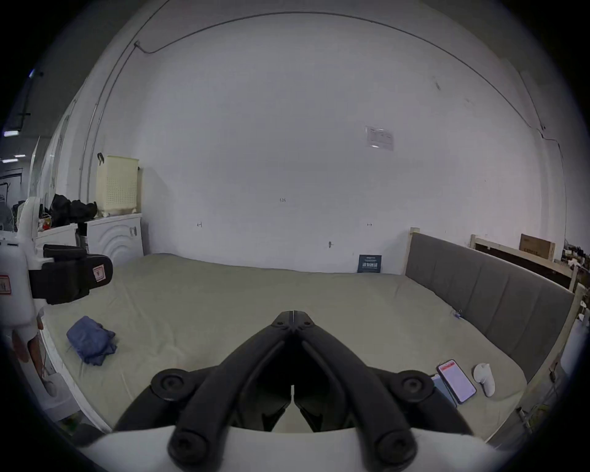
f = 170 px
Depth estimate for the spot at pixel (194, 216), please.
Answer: 119.3 centimetres
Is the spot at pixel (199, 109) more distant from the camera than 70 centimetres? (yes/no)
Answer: yes
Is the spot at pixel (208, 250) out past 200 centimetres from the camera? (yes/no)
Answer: no
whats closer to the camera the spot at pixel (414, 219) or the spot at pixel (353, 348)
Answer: the spot at pixel (353, 348)
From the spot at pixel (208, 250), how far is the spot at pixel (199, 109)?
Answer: 115.7 centimetres
